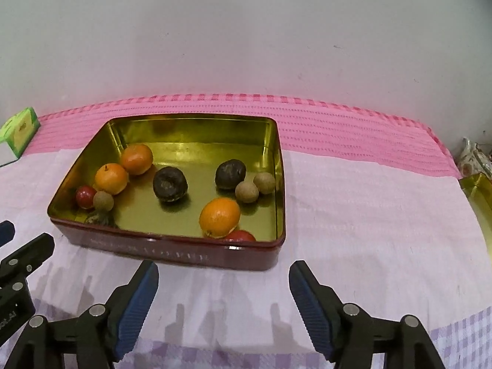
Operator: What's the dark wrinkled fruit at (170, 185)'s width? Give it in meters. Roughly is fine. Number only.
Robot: 0.04
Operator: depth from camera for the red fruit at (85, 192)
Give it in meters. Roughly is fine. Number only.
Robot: 0.23
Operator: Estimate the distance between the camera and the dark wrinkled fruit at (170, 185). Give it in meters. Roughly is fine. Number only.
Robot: 0.24
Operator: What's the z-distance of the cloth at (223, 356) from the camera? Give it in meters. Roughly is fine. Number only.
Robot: 0.15
